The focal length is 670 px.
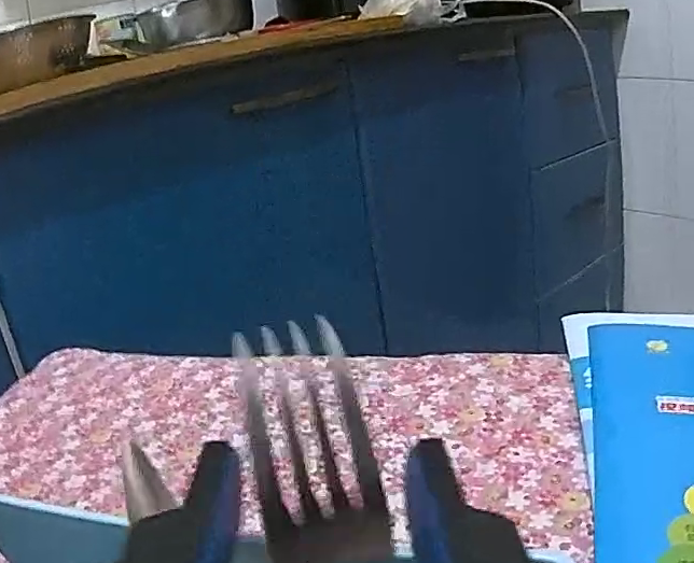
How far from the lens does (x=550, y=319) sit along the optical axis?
121.5cm

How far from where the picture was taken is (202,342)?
2.333 feet

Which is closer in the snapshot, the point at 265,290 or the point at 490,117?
the point at 265,290

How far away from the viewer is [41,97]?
526 mm

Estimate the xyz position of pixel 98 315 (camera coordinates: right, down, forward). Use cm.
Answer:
(-24.5, 3.4, 62.1)

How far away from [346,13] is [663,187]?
778 mm

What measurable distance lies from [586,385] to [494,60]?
753 millimetres

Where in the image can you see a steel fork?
[317,491]

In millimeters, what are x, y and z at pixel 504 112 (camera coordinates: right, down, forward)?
(253, -269, 1012)

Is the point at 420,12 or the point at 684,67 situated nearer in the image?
the point at 420,12

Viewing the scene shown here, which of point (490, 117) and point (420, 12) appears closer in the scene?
point (420, 12)

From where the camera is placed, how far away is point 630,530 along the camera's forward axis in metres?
0.23

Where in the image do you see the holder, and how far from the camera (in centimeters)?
(59, 546), 15.3 centimeters

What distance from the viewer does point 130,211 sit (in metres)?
0.63

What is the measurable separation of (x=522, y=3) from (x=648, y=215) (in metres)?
0.57

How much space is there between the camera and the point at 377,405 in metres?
0.37

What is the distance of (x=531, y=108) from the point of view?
41.69 inches

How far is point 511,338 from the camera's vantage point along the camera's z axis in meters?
1.14

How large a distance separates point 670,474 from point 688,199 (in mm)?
1204
